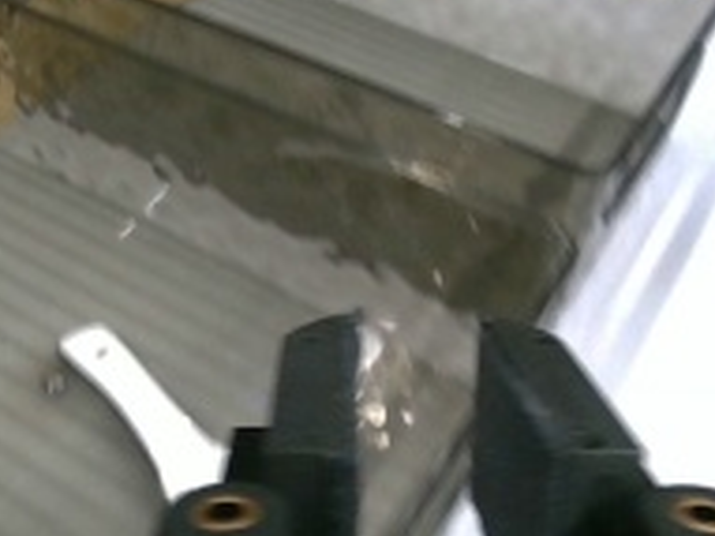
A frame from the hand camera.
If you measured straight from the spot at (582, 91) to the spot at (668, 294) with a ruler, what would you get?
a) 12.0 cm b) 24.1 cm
a
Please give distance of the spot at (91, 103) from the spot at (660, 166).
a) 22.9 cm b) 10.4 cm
a
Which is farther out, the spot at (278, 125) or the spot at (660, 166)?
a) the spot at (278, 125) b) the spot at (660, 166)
b
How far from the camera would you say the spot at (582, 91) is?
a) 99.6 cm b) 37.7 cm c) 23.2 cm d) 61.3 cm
b
